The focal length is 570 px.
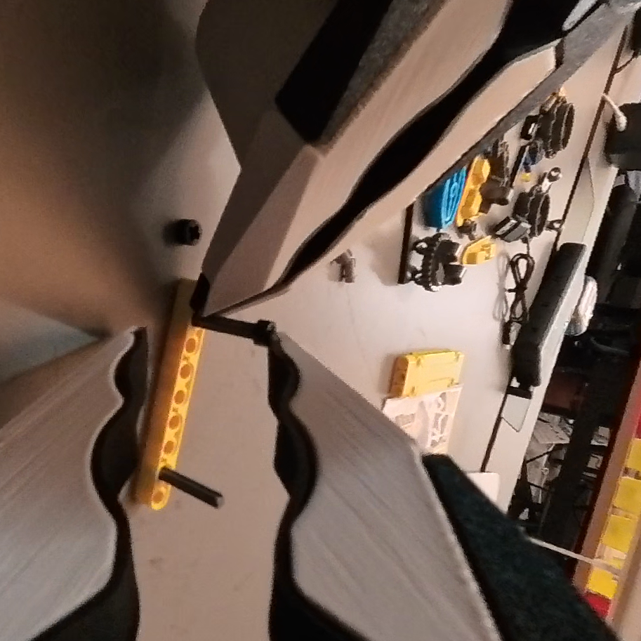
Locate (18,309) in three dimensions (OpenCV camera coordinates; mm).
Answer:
(-71, -2, 123)

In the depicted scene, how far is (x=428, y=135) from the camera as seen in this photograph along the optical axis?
0.477ft

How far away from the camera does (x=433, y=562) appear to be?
0.248 ft

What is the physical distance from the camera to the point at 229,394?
0.652 ft

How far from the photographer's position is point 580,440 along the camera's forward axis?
1.704m

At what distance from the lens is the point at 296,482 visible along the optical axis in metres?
0.099

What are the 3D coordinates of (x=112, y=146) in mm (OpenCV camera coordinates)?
(-53, -43, 141)

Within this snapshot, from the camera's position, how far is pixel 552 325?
0.532 meters

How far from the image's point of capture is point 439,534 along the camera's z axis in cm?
8.0

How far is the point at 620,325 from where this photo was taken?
2.020m

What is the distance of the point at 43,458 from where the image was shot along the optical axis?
0.083 metres
